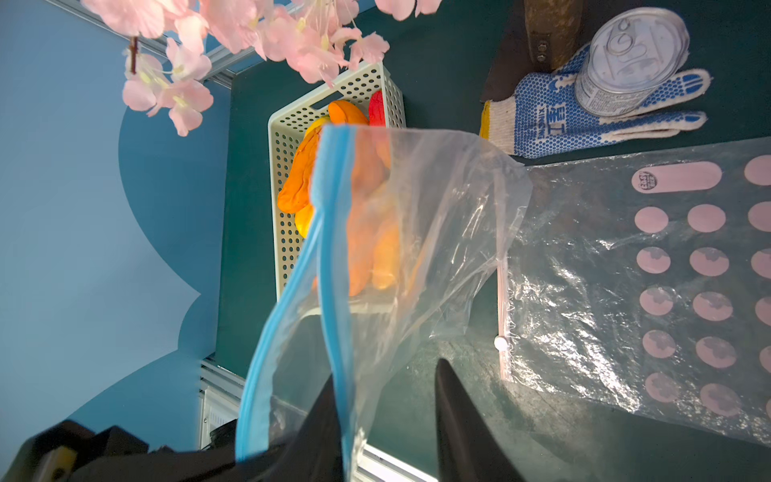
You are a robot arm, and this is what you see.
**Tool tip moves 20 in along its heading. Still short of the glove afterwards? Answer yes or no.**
No

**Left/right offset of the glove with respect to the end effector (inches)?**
7.5 in right

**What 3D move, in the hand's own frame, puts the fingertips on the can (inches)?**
9.0 in right / 4.3 in up / 9.2 in forward

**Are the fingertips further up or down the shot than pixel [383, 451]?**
Up

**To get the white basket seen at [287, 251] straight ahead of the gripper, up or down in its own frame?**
Down

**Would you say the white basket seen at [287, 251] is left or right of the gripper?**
Left

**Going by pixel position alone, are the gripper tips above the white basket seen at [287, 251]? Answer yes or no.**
No

